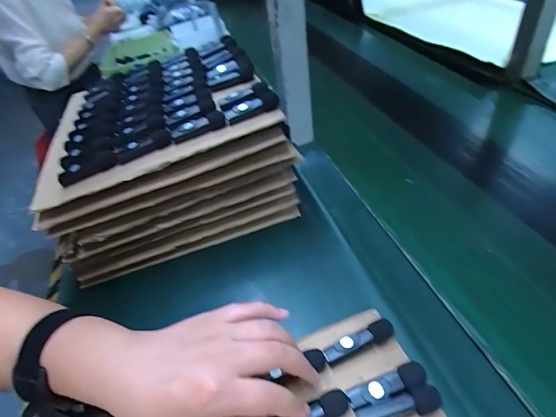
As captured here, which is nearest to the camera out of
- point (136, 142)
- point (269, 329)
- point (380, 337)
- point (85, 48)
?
point (269, 329)

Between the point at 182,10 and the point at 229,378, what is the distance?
122.6 centimetres

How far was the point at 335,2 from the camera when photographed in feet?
3.376

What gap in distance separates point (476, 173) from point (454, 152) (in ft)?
0.240

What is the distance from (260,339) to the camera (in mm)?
262

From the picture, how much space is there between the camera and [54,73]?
1094 mm

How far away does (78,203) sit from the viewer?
387 mm

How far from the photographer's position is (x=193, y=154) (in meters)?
0.393

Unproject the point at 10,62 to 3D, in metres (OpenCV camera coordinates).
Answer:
(-0.810, -0.440, 1.075)

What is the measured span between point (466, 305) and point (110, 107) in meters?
0.501

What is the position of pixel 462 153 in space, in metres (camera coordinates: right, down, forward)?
(0.438, -0.132, 0.847)

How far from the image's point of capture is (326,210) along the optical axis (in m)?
0.473

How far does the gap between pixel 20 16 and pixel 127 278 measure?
1054 mm

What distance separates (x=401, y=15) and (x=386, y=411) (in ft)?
3.585

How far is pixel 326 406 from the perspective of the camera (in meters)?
0.277

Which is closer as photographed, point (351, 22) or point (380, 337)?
point (380, 337)

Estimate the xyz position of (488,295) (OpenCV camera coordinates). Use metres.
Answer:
(0.223, 0.092, 0.375)

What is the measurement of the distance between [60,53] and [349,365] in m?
1.280

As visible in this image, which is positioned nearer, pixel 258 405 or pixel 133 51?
pixel 258 405

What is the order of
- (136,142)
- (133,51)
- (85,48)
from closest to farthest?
(136,142) < (133,51) < (85,48)

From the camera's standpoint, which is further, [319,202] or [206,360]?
[319,202]

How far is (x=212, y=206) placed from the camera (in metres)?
0.438

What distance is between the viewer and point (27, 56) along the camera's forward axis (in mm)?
1014
